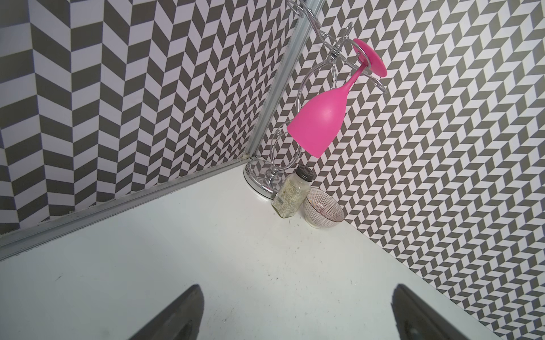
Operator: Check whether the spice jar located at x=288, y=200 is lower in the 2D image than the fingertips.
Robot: No.
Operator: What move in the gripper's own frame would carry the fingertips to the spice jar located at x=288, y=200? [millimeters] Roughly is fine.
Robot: Shift 7 millimeters left, 126 millimeters down and 301 millimeters forward.
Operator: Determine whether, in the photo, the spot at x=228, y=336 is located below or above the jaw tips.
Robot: In the photo, the spot at x=228, y=336 is below the jaw tips.
